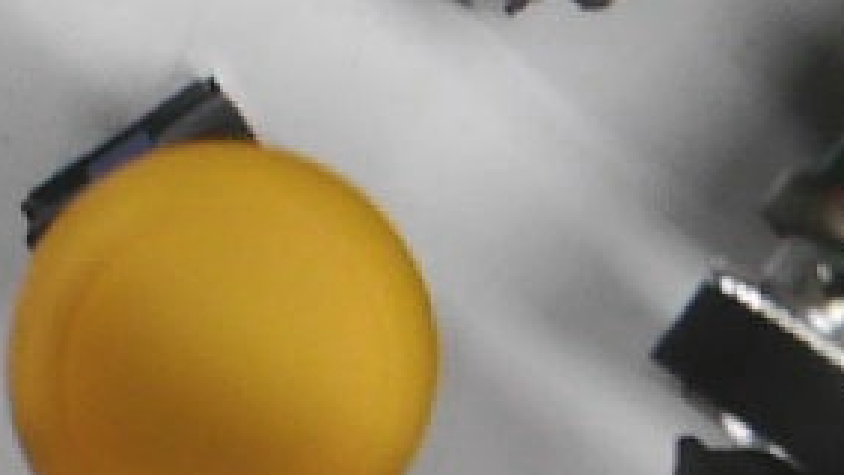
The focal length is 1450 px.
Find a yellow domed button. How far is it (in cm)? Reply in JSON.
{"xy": [221, 369], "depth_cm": 12.6}
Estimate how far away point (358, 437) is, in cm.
12.8
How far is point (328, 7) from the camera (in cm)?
19.9
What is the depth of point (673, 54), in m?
0.204
